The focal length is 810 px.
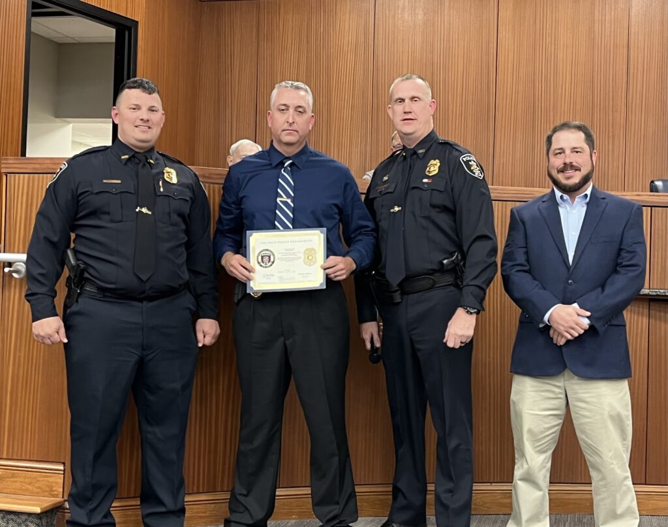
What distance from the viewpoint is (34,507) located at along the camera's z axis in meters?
2.85

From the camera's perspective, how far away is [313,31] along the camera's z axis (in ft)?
20.7

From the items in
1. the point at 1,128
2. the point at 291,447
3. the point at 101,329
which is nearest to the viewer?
the point at 101,329

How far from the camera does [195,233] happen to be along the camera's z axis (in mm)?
2945

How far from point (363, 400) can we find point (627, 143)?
141 inches

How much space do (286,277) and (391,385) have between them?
576 millimetres

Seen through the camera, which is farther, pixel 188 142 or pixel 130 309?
pixel 188 142

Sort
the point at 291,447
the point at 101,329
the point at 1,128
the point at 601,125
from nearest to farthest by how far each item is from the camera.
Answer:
1. the point at 101,329
2. the point at 291,447
3. the point at 1,128
4. the point at 601,125

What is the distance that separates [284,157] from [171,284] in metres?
0.64

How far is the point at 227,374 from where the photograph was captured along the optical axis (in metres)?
3.26

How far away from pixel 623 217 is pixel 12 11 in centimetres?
375

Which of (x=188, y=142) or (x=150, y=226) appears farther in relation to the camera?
(x=188, y=142)

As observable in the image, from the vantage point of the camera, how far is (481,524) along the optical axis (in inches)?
130

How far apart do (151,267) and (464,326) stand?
42.8 inches

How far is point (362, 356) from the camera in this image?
11.2 feet

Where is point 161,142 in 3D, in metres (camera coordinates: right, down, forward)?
(-1.28, -0.90, 5.98)

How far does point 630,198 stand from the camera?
338 centimetres

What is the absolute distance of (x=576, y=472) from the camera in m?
3.48

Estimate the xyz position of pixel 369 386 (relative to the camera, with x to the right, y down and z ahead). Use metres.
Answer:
(0.15, 0.52, 3.41)

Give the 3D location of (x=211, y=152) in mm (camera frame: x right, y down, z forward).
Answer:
(-983, -892, 6480)

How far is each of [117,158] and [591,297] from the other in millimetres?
1710

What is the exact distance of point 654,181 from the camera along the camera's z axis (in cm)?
362
